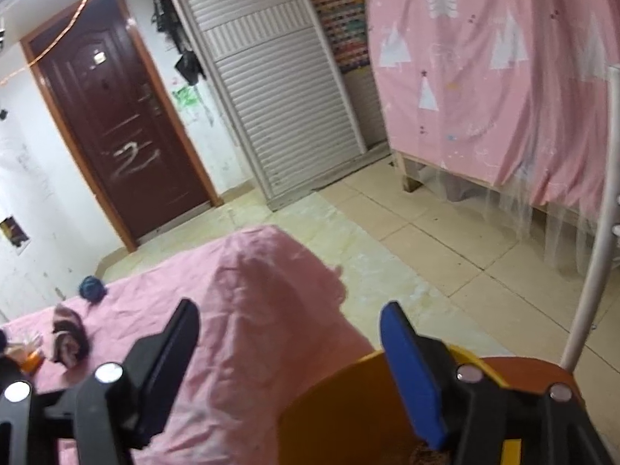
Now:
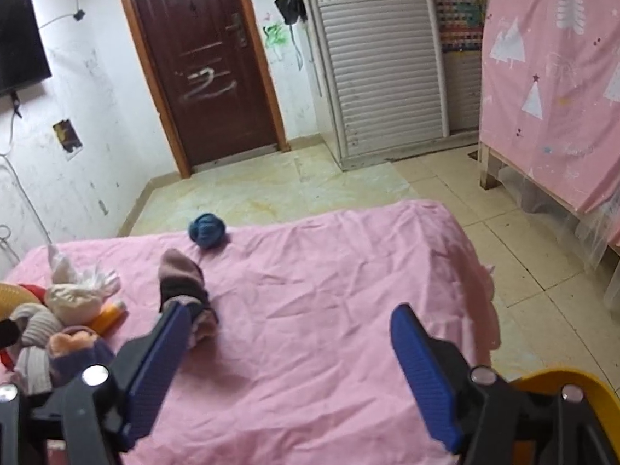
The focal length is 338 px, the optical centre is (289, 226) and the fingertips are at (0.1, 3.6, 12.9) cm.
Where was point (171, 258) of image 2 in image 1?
[57, 310]
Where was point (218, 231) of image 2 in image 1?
[96, 288]
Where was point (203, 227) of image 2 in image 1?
[86, 286]
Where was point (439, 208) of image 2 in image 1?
[265, 230]
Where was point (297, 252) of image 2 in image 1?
[143, 290]
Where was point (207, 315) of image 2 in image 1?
[68, 339]
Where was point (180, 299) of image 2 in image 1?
[56, 334]
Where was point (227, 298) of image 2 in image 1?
[98, 332]
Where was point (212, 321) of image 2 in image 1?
[73, 343]
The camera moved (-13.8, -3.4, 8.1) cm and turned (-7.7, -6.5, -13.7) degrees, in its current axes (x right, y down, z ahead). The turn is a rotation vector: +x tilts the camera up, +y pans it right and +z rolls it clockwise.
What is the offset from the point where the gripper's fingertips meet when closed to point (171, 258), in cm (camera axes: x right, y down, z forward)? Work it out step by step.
In image 1: (57, 310)
Lens distortion: too large to triangulate
Depth by eye ≈ 25.1 cm
Right of the camera ≈ -9.2 cm
Down from the camera ≈ 2.5 cm
From the fingertips = (right, down, depth) − fingertips = (-9.2, 2.5, 25.1) − (0.1, 3.6, 12.9) = (-9.3, -1.1, 12.2) cm
Would closing now pinch that exact spot? no
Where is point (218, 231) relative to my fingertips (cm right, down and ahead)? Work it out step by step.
In image 1: (96, 288)
Lens distortion: too large to triangulate
Depth by eye ≈ 32.4 cm
Right of the camera ≈ -7.0 cm
Down from the camera ≈ 0.5 cm
From the fingertips = (right, down, depth) − fingertips = (-7.0, 0.5, 32.4) − (0.1, 3.6, 12.9) = (-7.1, -3.1, 19.5) cm
Would closing now pinch that exact spot? no
